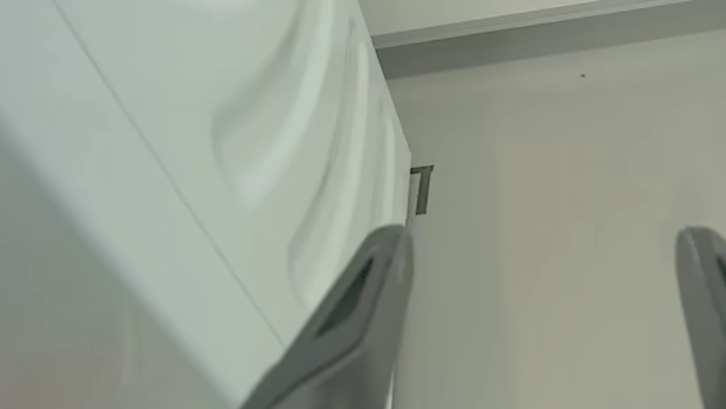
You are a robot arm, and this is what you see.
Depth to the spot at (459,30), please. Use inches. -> Roughly 32.6 in.
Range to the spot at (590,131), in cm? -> Roughly 73.4 cm.
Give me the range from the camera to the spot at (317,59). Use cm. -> Roughly 50.5 cm.
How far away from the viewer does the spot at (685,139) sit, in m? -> Roughly 0.672 m.
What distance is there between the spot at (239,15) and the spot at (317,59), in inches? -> Roughly 4.8 in.
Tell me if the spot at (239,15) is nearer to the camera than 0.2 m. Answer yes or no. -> No.
